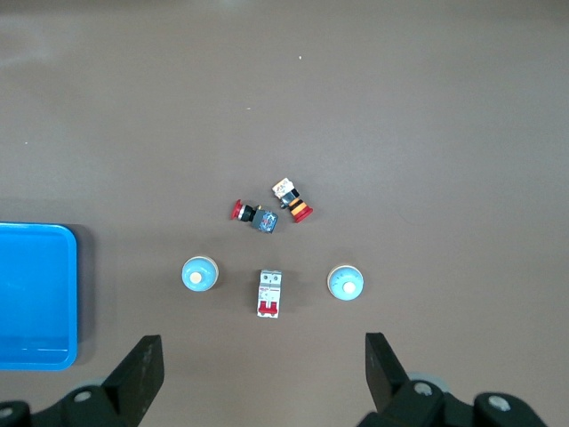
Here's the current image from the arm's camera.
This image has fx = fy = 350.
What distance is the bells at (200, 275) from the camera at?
~23.1 inches
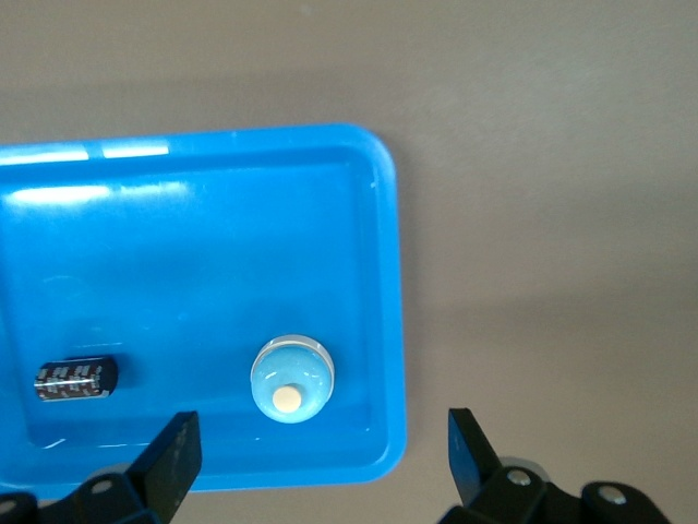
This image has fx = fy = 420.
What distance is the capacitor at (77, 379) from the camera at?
~12.1 inches
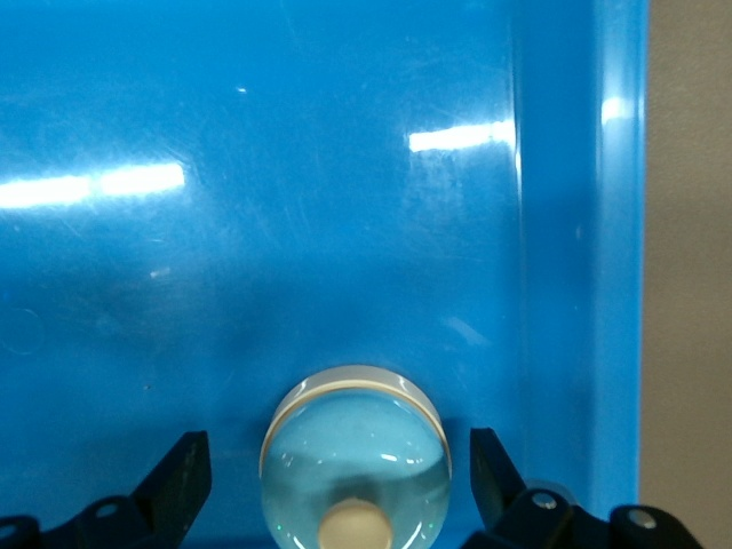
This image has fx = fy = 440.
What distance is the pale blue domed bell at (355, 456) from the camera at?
~5.0 inches
